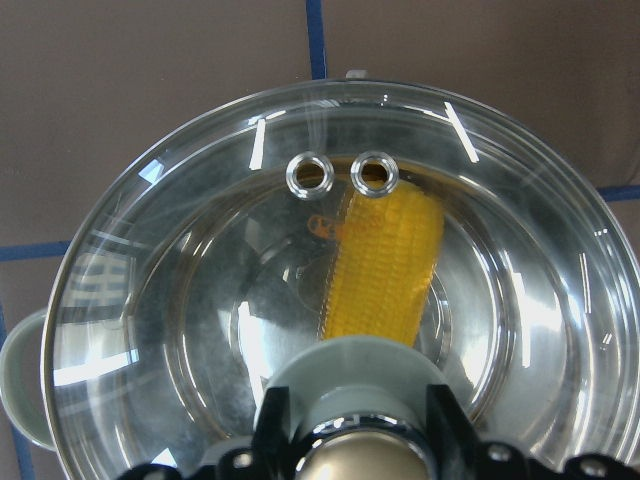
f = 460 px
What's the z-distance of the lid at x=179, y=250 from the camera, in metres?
0.212 metres
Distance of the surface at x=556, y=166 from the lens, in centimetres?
18.6 centimetres
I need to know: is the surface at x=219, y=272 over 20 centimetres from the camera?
Yes
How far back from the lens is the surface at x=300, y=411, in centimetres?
14.9 centimetres
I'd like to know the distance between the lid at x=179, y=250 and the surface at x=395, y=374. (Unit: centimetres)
11.3 centimetres
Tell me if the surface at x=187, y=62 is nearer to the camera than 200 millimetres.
No
